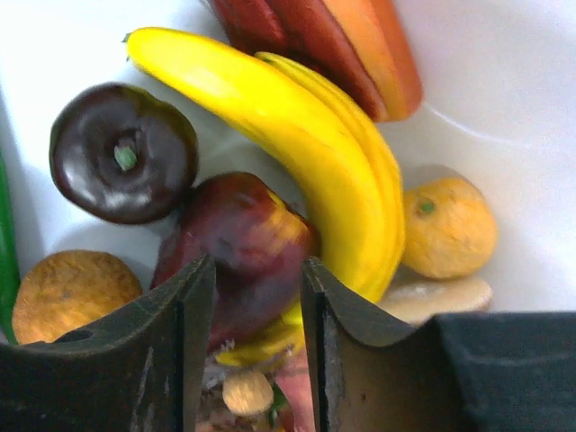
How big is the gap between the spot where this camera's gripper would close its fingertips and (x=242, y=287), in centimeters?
1.6

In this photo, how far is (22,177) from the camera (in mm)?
185

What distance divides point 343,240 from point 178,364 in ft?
0.334

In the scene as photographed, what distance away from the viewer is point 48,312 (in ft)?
0.481

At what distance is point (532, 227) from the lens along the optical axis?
20.9 cm

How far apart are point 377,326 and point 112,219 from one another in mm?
120

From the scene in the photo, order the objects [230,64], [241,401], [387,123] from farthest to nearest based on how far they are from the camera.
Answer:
[387,123] → [241,401] → [230,64]

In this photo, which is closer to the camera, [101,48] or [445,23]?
[445,23]

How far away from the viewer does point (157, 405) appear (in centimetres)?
7.8

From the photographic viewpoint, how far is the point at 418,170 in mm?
232

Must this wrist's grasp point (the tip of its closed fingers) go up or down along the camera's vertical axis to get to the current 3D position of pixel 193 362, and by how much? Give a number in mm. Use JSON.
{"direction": "down", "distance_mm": 25}

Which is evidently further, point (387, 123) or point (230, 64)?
point (387, 123)

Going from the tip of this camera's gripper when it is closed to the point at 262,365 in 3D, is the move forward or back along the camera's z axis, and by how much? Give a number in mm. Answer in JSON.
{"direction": "forward", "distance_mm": 27}

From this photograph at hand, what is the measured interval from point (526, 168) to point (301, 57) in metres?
0.120

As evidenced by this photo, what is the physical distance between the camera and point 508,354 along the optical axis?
33 mm

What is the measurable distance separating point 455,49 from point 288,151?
0.083 meters

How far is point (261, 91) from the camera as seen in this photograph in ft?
0.495

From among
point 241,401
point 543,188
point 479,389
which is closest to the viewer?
point 479,389

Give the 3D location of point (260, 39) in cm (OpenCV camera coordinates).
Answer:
(-1.3, -8.3, 18.1)

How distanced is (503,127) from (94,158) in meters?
0.179

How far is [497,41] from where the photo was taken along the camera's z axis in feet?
0.491

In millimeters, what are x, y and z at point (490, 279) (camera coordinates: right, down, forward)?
(118, 37, 231)

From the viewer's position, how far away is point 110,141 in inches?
5.78

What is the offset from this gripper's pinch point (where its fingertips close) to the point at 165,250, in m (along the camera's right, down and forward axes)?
(-0.040, -0.003, 0.016)

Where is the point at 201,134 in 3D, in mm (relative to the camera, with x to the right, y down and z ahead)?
(-46, -43, 205)

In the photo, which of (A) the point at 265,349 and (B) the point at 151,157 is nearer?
(B) the point at 151,157

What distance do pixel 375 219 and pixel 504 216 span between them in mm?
90
